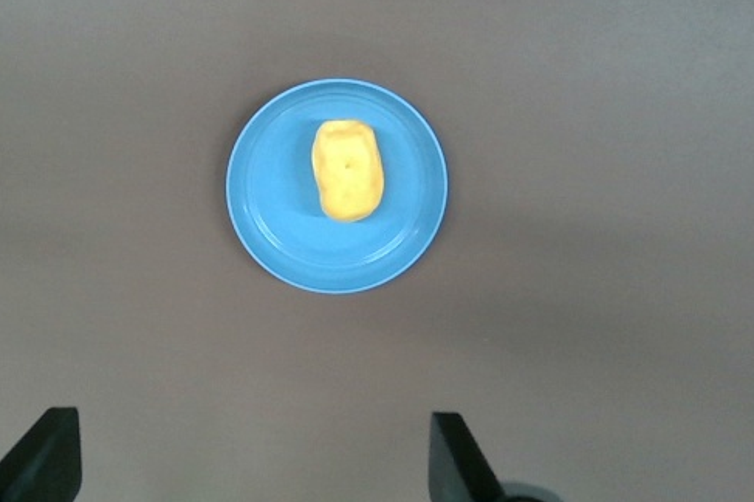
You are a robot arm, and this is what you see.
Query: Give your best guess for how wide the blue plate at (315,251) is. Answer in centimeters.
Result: Approx. 19.8 centimeters.
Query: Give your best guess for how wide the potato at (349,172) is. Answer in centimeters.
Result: Approx. 5.8 centimeters.
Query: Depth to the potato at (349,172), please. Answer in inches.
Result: Approx. 19.7 inches.
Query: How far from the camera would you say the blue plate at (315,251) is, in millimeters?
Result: Approx. 570 millimeters.
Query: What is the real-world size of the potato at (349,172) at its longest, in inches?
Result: Approx. 3.4 inches.
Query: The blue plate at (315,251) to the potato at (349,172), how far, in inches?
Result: Approx. 4.0 inches.
